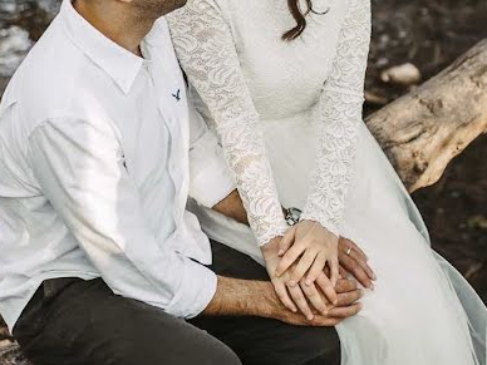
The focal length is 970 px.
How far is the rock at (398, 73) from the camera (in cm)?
515.2
